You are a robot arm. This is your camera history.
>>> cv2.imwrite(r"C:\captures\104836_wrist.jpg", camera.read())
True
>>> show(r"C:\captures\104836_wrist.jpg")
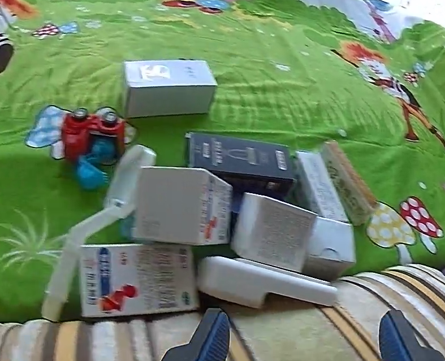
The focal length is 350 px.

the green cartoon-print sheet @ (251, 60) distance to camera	43.0 cm
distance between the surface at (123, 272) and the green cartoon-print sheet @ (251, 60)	32.9 cm
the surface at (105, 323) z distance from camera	17.2 cm
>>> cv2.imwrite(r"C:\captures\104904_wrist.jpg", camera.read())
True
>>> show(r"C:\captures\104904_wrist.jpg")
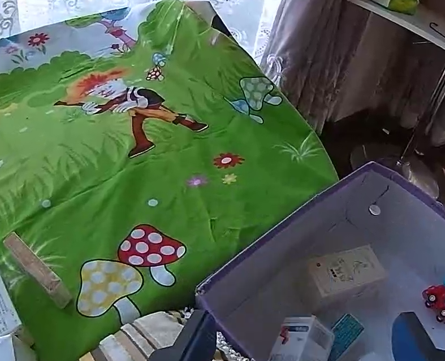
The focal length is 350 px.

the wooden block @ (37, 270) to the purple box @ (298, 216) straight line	26.3 cm
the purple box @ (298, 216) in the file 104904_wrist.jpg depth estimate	36.2 cm
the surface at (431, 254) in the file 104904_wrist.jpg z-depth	40.7 cm
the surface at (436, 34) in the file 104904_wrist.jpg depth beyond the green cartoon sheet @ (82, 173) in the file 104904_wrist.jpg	40.8 cm
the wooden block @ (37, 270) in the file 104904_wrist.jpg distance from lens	25.6 cm
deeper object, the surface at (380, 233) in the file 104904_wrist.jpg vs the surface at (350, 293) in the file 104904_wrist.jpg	The surface at (380, 233) in the file 104904_wrist.jpg
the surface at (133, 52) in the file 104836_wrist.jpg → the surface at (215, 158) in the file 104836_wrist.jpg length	20.6 cm
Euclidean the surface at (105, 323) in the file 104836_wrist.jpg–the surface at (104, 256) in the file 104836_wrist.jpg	3.7 cm
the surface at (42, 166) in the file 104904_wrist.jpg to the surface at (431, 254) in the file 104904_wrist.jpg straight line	52.1 cm
